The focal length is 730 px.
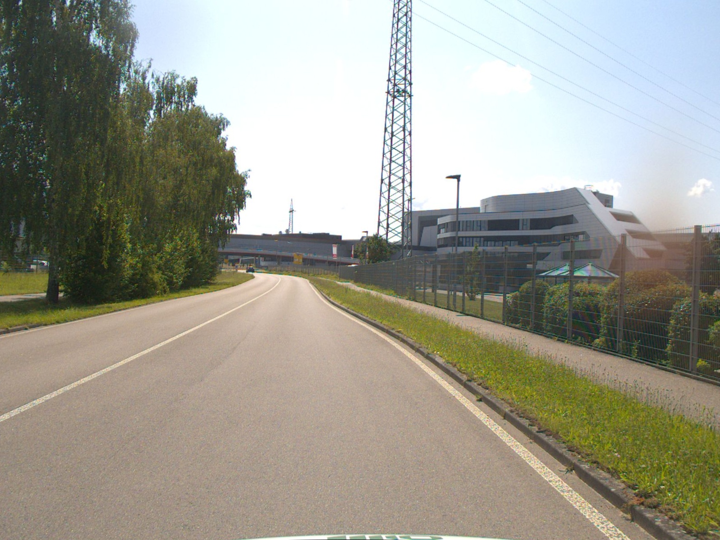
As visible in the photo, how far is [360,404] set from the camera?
8315 millimetres

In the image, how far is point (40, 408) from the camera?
8002mm

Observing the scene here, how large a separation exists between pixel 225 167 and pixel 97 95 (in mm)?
31305

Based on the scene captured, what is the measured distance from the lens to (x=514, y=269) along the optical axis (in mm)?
19934

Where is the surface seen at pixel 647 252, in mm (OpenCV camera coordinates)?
(4831, -274, 12296)

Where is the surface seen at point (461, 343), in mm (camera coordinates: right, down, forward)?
(1849, 1264, 13235)

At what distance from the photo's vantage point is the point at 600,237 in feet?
46.9

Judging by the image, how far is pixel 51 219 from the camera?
91.1ft

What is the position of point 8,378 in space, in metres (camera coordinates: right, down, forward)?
(-4.89, 1.44, 10.02)

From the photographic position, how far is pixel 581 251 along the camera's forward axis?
15.3 metres

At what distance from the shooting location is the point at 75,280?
1158 inches

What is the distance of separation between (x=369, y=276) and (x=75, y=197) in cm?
3825

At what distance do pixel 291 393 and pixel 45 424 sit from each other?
2895 millimetres

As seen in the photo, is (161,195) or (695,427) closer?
(695,427)

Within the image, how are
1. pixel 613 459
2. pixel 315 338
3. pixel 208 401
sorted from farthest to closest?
1. pixel 315 338
2. pixel 208 401
3. pixel 613 459

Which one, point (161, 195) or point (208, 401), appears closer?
point (208, 401)

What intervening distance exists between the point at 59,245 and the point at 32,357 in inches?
583

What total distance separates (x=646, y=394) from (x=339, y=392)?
3.77 m

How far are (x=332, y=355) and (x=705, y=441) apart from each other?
25.5ft

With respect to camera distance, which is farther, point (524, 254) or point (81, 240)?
point (81, 240)

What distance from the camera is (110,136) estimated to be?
90.6 ft

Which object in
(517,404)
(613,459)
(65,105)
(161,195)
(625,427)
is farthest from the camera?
(161,195)

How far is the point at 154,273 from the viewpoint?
35.4 metres
